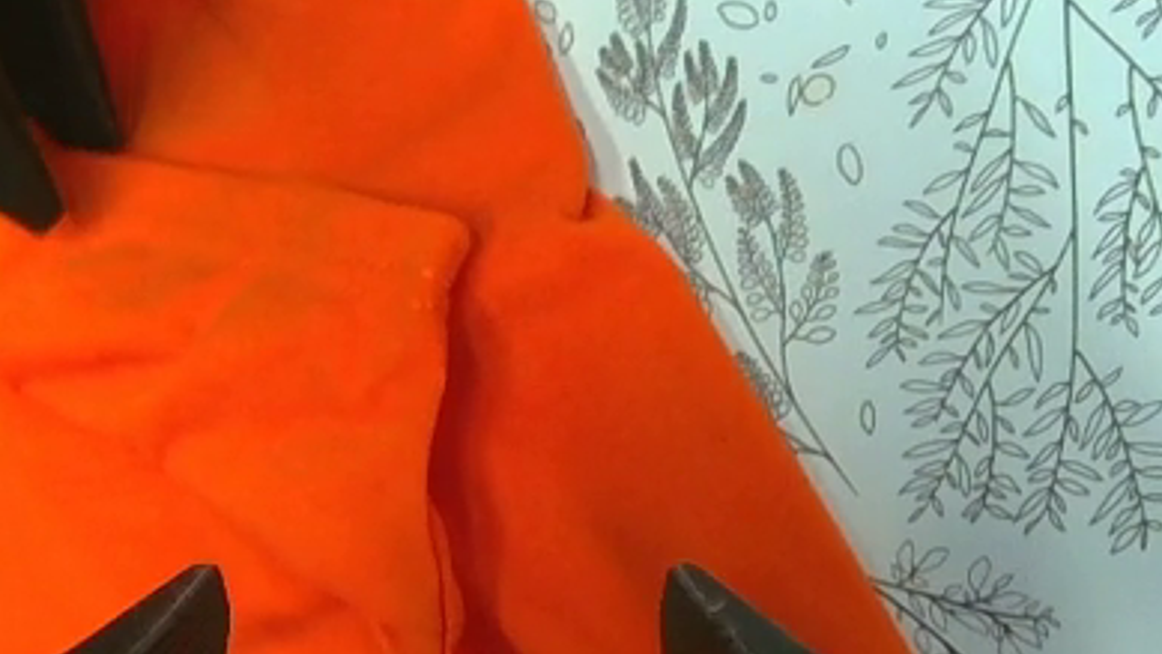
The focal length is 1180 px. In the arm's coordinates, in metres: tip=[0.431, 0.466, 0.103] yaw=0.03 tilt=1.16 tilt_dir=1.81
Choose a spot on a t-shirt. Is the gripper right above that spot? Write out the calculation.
T-shirt: at (336, 344)
Spot straight below the gripper: (626, 630)
Gap right in the image: about -0.051 m
Gap up in the image: about 0.058 m
Image right, in the arm's axes = (cos(yaw), sin(yaw)) = (cos(0.03), sin(0.03)) = (1.000, 0.030)
Image up, in the arm's axes = (-sin(yaw), cos(yaw)) = (-0.030, 1.000)
Move = gap right * image right + gap up * image up = -0.051 * (1.000, 0.030) + 0.058 * (-0.030, 1.000) = (-0.053, 0.056) m
New position = tip + move = (0.431, 0.466) + (-0.053, 0.056) = (0.378, 0.522) m
Length of the move = sqrt((-0.053)^2 + 0.056^2) = 0.077 m
Lined up (within 0.02 m)? 0.077 >= 0.02, so no
